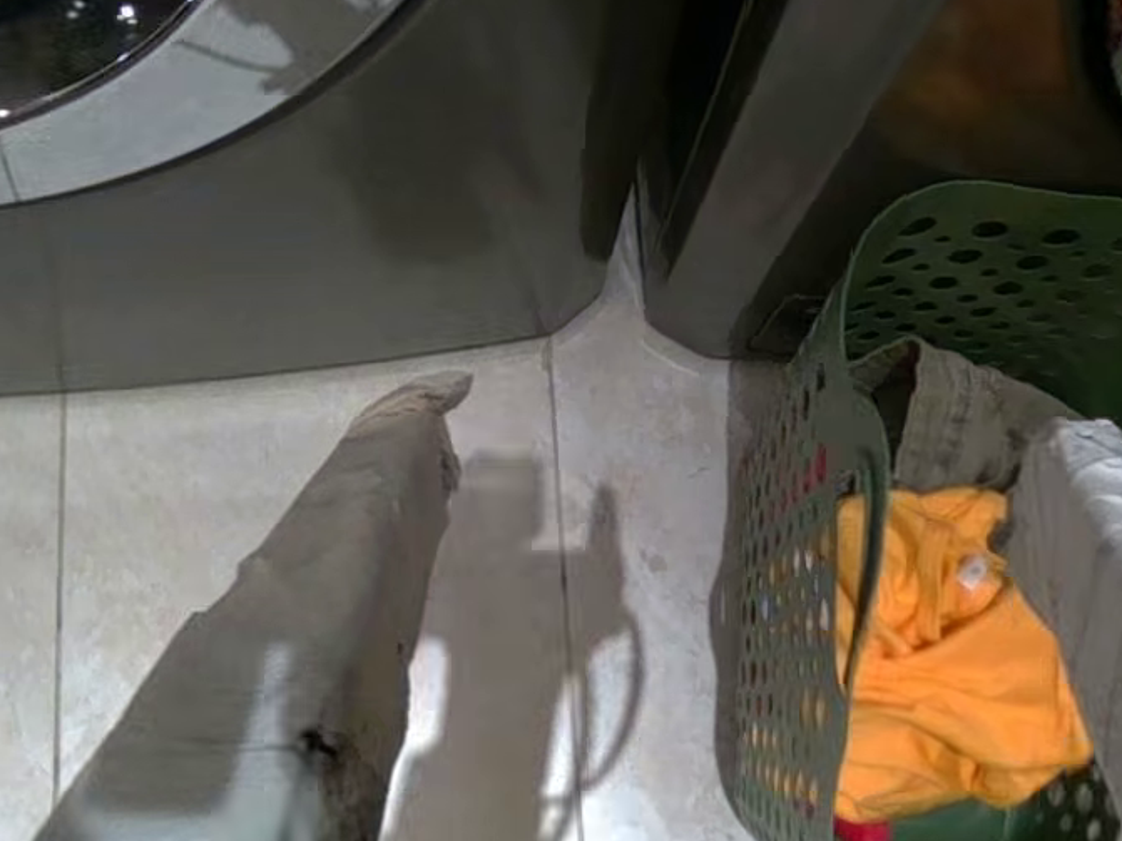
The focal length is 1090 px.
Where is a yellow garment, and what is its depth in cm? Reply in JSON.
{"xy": [962, 719], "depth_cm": 58.9}
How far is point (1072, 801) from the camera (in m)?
0.71
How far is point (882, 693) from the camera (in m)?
0.59
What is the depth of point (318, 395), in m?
0.76
